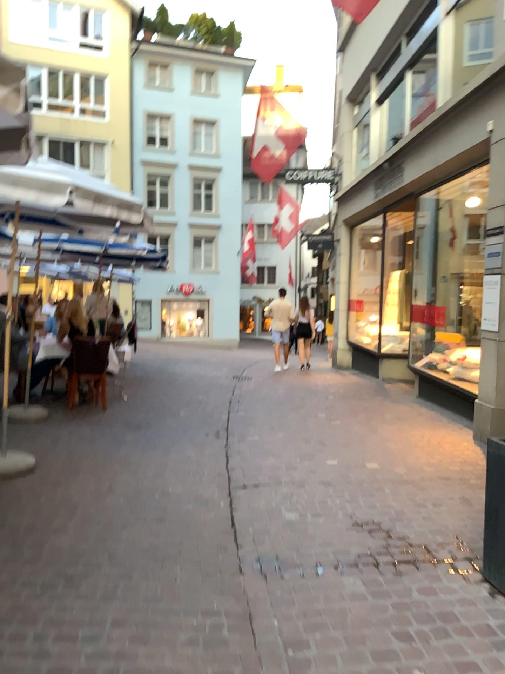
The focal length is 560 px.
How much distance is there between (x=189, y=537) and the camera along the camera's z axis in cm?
325

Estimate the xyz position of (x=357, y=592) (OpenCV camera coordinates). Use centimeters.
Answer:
(50, 124, 266)

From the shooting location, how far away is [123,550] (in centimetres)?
302

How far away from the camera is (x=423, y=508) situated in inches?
145

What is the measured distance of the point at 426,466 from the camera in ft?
15.0

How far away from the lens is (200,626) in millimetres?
2355

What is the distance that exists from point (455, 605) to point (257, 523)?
1.27 metres

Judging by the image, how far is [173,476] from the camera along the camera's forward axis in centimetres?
431

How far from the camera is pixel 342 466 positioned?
15.1 feet

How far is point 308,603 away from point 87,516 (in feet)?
5.06

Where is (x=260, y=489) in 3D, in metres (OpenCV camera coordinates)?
(0.07, 1.16, 4.08)

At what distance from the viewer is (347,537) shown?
3266 millimetres

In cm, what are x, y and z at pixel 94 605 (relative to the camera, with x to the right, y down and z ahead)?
(-69, 121, 247)

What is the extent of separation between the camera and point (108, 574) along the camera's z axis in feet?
9.06
